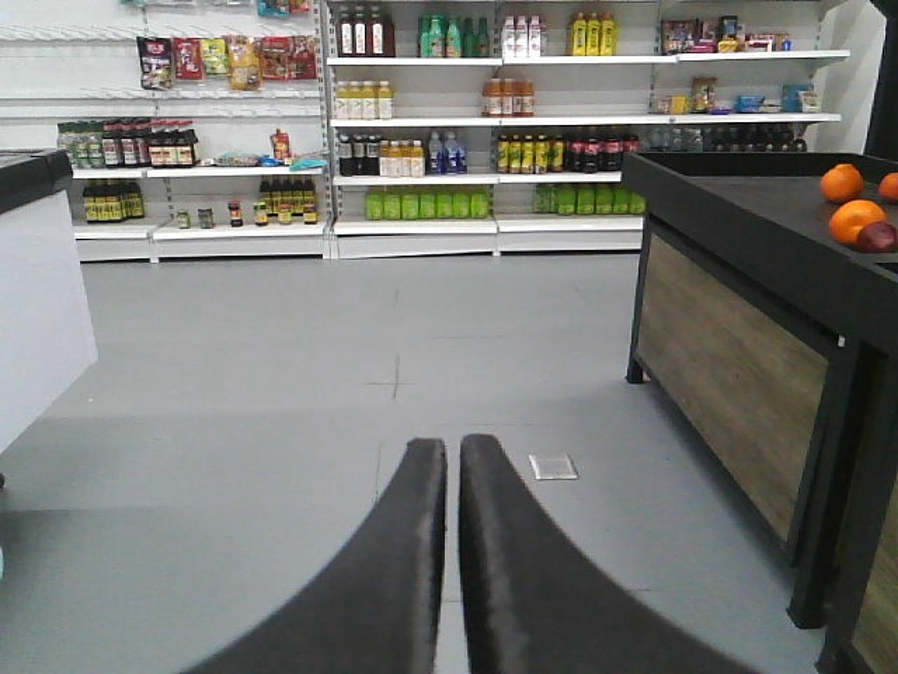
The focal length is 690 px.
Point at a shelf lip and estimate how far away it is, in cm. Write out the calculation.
Pixel: (344, 228)
Edge pixels: (334, 227), (495, 226)
Apparent size = sqrt((495 - 334)^2 + (227 - 226)^2) = 161 px
Real size: about 87.6 cm
Depth = focal length * real size / apparent size = 690 * 87.6 / 161 = 375.4 cm
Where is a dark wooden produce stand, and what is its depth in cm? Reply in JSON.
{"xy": [765, 323], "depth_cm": 141.1}
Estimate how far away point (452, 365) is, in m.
2.467
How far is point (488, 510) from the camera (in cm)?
9.1
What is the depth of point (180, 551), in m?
1.556
